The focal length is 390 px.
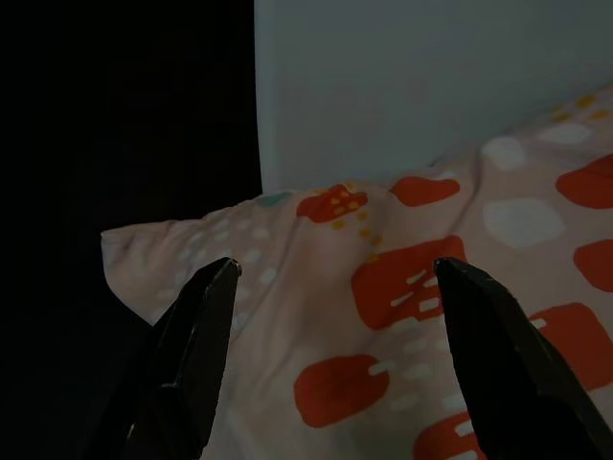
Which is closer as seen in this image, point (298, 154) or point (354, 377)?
point (354, 377)

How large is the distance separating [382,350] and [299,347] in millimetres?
58

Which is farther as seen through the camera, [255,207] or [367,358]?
[255,207]

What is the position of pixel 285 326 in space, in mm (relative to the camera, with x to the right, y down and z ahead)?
(-16, 72, 286)

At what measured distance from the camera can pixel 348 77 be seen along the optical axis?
369 mm

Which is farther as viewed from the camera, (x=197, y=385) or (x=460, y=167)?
(x=460, y=167)

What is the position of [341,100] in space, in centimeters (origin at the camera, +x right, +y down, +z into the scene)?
(3.3, -12.6, 38.1)

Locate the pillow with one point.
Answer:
(401, 317)

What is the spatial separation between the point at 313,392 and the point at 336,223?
144 mm

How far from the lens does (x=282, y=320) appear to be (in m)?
0.289

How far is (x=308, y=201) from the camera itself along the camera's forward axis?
37.0cm

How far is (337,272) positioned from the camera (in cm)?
30.6

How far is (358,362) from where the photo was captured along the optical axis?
257 millimetres

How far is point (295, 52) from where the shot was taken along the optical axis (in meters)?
0.352

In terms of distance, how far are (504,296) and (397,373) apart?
0.585 feet

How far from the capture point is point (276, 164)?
0.424 metres

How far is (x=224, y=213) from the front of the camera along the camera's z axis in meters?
0.374

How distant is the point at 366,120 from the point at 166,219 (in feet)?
0.736
